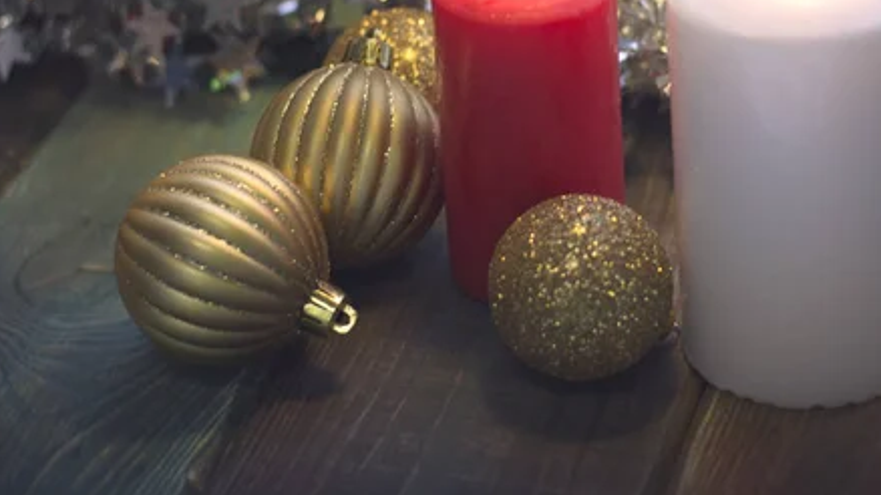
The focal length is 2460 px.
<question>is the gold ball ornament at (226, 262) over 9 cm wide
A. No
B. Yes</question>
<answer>A. No</answer>
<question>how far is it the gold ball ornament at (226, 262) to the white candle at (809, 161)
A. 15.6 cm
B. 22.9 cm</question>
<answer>A. 15.6 cm</answer>
